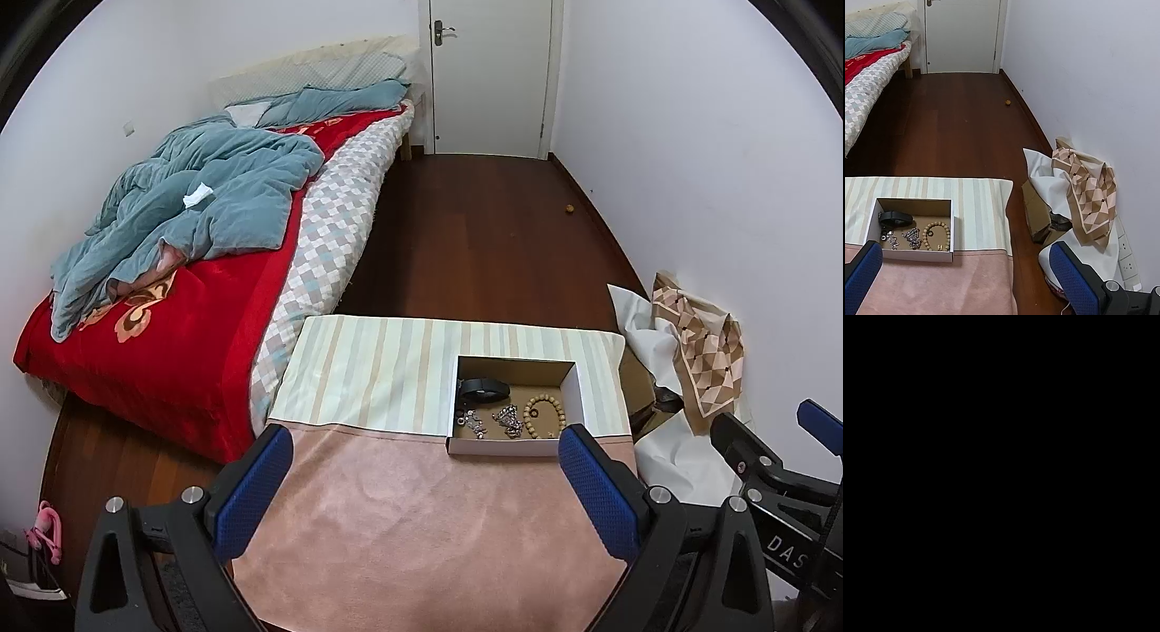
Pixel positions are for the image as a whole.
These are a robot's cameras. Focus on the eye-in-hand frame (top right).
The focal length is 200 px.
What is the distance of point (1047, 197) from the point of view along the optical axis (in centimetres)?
82.1

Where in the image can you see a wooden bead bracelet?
[935, 232]

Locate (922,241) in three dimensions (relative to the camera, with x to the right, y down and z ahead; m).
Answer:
(-0.171, 0.182, 0.385)

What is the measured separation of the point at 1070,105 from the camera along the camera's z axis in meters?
1.052

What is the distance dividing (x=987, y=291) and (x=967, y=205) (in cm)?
21.4

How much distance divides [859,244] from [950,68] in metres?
2.192

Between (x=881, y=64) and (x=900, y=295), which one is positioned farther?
(x=881, y=64)

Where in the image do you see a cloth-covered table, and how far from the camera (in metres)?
[917, 296], 0.297 metres

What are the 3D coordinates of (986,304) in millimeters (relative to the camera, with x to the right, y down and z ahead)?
(-20, 283, 317)

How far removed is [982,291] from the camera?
1.099 ft

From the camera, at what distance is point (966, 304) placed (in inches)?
12.20

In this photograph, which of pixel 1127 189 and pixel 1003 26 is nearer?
pixel 1127 189

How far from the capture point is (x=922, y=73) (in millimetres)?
2073

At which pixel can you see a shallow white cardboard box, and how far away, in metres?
(915, 255), 0.325 metres

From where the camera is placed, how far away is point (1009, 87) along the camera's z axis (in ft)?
6.682

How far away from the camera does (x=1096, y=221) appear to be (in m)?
0.668

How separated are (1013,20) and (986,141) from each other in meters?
1.351

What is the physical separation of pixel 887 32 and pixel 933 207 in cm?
198.5

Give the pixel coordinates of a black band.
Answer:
(895,217)

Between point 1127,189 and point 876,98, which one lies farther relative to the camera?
point 876,98

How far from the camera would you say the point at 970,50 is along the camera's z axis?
6.653ft
